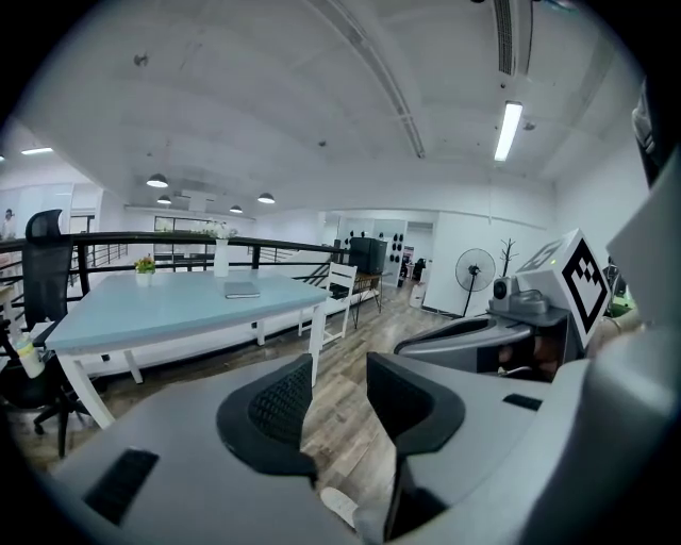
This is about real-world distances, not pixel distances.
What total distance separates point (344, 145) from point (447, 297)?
167.64 inches

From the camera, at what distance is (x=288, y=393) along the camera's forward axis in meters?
0.078

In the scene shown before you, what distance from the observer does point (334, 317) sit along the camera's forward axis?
2.327 meters

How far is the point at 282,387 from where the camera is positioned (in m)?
0.073

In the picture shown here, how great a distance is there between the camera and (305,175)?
16.121 feet

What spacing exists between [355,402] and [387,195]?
401.1cm

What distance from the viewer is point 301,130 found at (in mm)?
2886

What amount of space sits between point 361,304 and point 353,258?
112.7 centimetres

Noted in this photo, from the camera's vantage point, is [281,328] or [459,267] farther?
[459,267]

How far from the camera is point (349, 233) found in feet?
19.925

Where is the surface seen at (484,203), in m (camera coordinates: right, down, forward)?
(2.819, -1.368, 2.384)

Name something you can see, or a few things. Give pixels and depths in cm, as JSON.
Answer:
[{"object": "notebook", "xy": [242, 290], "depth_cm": 69.9}]

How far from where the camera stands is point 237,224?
20.325 ft

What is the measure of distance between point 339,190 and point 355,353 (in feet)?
14.020

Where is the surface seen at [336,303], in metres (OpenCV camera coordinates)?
(-0.047, 0.339, 1.754)

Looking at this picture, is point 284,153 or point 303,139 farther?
point 284,153

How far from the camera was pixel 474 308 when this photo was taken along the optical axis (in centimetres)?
254.1

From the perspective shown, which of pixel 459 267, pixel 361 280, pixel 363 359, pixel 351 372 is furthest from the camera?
pixel 459 267
